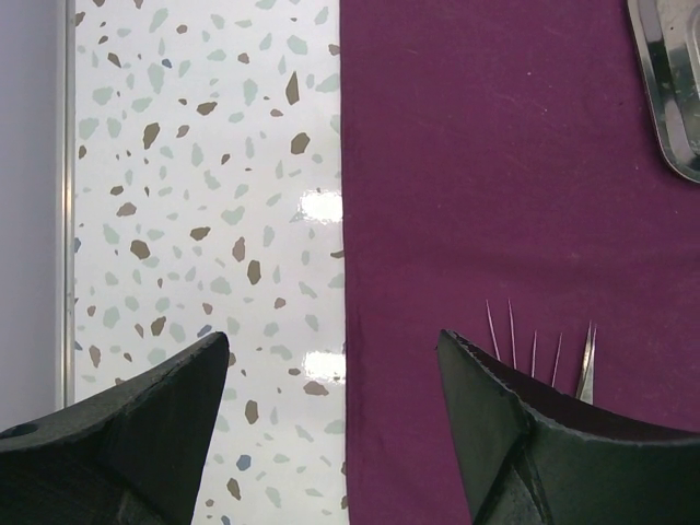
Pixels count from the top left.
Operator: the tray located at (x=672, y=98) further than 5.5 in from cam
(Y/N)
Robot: Y
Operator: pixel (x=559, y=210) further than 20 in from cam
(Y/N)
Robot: N
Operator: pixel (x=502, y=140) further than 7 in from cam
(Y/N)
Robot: Y
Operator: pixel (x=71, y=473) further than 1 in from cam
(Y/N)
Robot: Y
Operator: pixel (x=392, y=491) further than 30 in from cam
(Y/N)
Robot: N
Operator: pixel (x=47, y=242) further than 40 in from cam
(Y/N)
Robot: N
